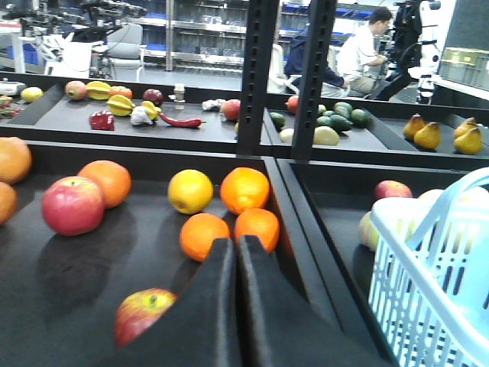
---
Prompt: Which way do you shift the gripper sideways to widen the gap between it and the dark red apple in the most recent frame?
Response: Right.

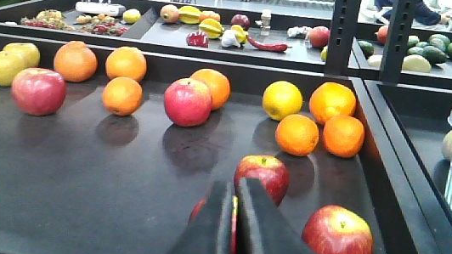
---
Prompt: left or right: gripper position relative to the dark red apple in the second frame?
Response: Left.

